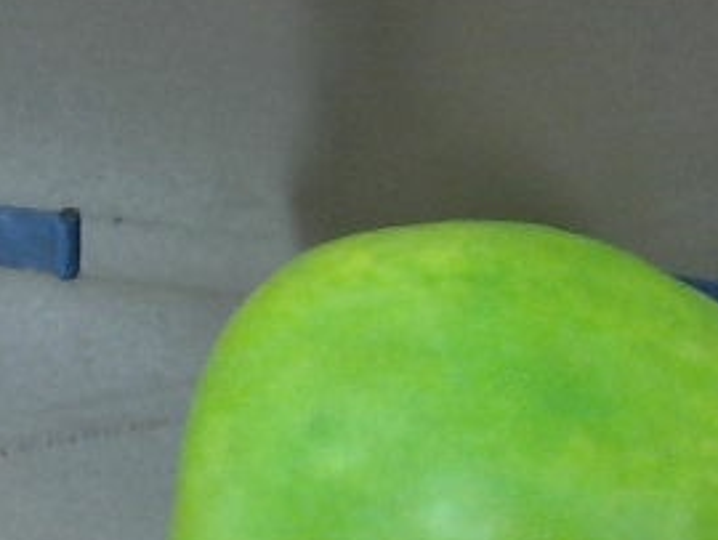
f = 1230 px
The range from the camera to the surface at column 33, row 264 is 7 inches.
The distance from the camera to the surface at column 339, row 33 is 7 inches.
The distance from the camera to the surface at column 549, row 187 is 7 inches.
